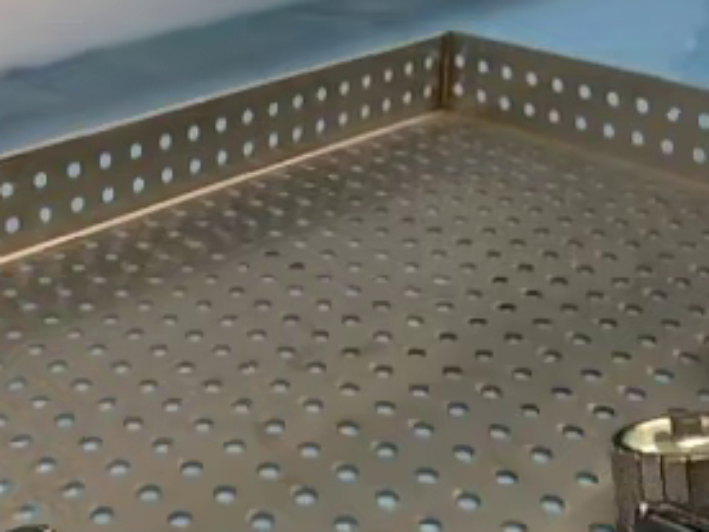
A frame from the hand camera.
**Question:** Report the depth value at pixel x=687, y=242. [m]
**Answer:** approximately 0.418 m

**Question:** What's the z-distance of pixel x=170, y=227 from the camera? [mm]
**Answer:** approximately 424 mm

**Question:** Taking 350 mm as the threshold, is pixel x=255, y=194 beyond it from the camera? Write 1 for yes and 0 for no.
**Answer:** 1

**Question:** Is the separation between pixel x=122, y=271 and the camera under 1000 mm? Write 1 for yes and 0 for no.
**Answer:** 1

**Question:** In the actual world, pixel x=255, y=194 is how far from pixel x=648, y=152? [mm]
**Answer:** approximately 177 mm

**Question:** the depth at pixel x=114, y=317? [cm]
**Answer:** approximately 36.0 cm

